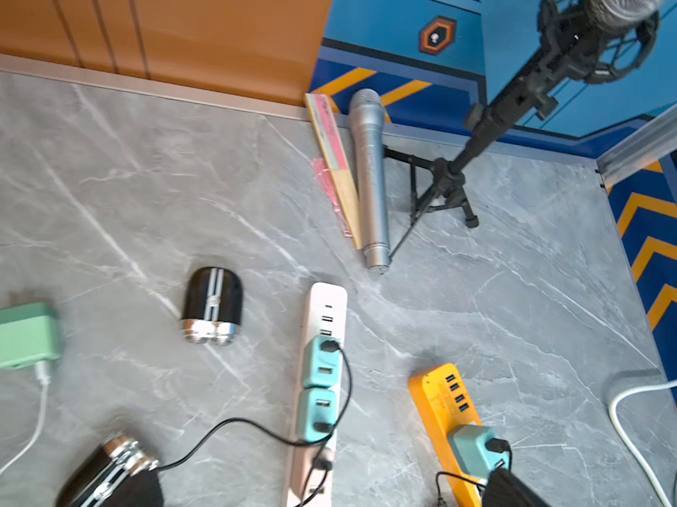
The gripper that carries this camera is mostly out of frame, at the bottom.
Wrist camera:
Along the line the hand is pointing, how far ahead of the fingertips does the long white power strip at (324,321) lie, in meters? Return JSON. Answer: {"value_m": 0.243}
